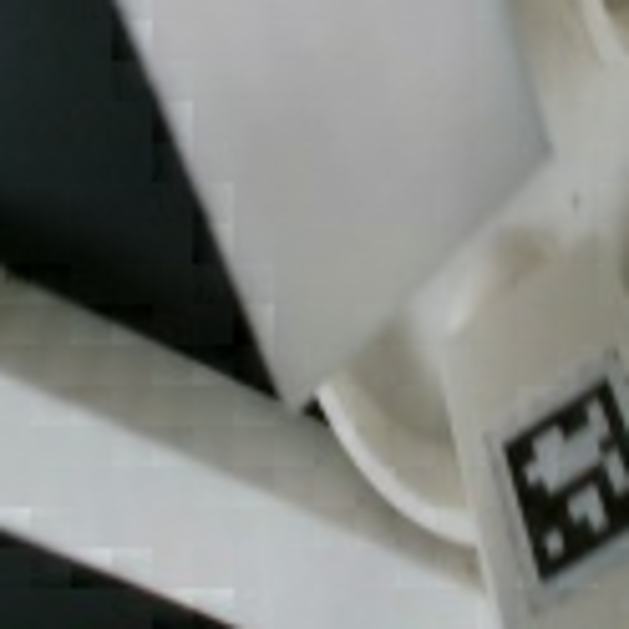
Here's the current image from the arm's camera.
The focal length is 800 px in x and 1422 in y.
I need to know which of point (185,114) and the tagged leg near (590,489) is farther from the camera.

the tagged leg near (590,489)

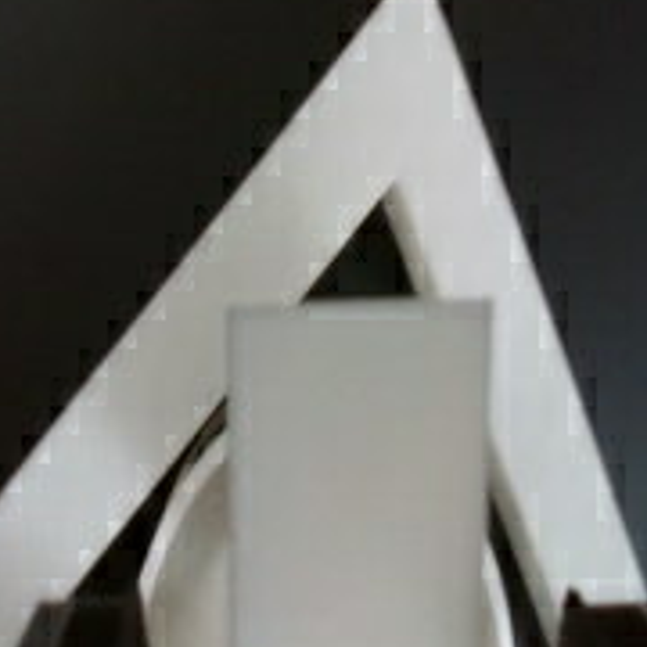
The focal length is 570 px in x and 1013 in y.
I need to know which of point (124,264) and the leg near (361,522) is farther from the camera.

point (124,264)

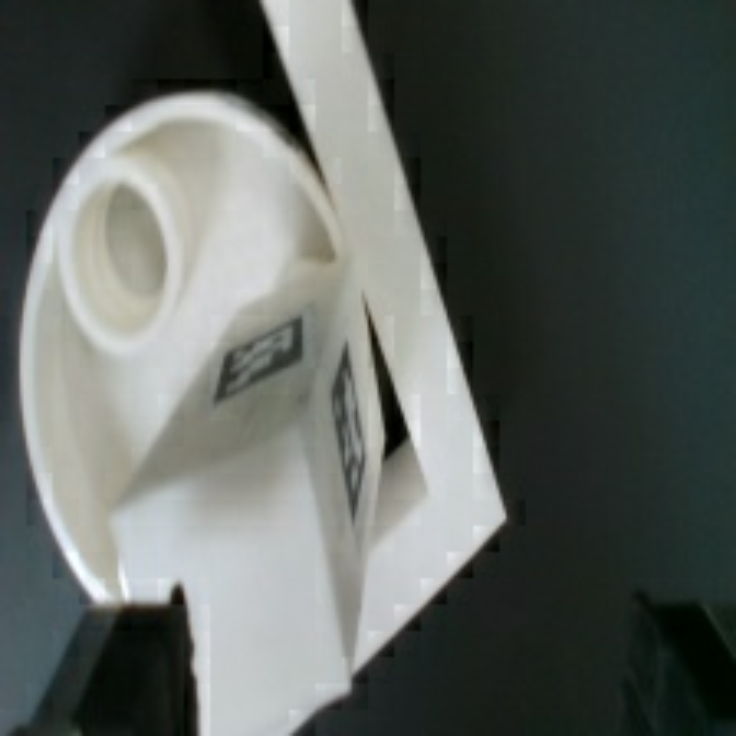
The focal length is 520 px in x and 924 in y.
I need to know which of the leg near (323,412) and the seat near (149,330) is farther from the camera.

the seat

